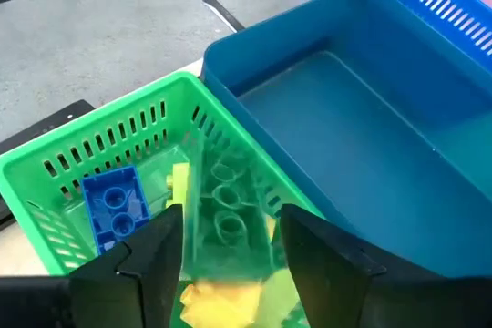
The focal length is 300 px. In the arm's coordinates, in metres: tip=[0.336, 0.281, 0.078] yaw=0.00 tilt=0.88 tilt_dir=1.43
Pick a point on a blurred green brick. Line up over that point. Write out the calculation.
Blurred green brick: pixel (226, 196)
Spot straight below the gripper: (226, 233)
Gap right in the image ≈ 0.002 m
Gap up in the image ≈ 0.020 m
Image right, in the arm's axes = (cos(yaw), sin(yaw)) = (cos(0.00), sin(0.00)) = (1.000, 0.000)
Image up, in the arm's axes = (-sin(yaw), cos(yaw)) = (0.000, 1.000)
Move = gap right * image right + gap up * image up = 0.002 * (1.000, 0.000) + 0.020 * (0.000, 1.000) = (0.002, 0.020) m
Target = tip + move = (0.336, 0.281) + (0.002, 0.020) = (0.338, 0.301) m
Length of the move = sqrt(0.002^2 + 0.020^2) = 0.02010 m
Lined up before the move (within 0.02 m)? 0.02010 >= 0.02, so no
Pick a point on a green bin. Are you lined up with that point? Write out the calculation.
Green bin: pixel (80, 146)
Spot straight below the gripper: (226, 233)
Gap right in the image ≈ -0.073 m
Gap up in the image ≈ 0.049 m
Image right, in the arm's axes = (cos(yaw), sin(yaw)) = (cos(0.00), sin(0.00)) = (1.000, 0.000)
Image up, in the arm's axes = (-sin(yaw), cos(yaw)) = (0.000, 1.000)
Move = gap right * image right + gap up * image up = -0.073 * (1.000, 0.000) + 0.049 * (0.000, 1.000) = (-0.073, 0.049) m
Target = tip + move = (0.336, 0.281) + (-0.073, 0.049) = (0.263, 0.330) m
Length of the move = sqrt((-0.073)^2 + 0.049^2) = 0.088 m
Lined up (within 0.02 m)? 0.088 >= 0.02, so no
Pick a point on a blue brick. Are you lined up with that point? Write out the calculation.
Blue brick: pixel (115, 205)
Spot straight below the gripper: (226, 233)
Gap right in the image ≈ -0.054 m
Gap up in the image ≈ 0.026 m
Image right, in the arm's axes = (cos(yaw), sin(yaw)) = (cos(0.00), sin(0.00)) = (1.000, 0.000)
Image up, in the arm's axes = (-sin(yaw), cos(yaw)) = (0.000, 1.000)
Move = gap right * image right + gap up * image up = -0.054 * (1.000, 0.000) + 0.026 * (0.000, 1.000) = (-0.054, 0.026) m
Target = tip + move = (0.336, 0.281) + (-0.054, 0.026) = (0.282, 0.307) m
Length of the move = sqrt((-0.054)^2 + 0.026^2) = 0.060 m
Lined up (within 0.02 m)? 0.060 >= 0.02, so no
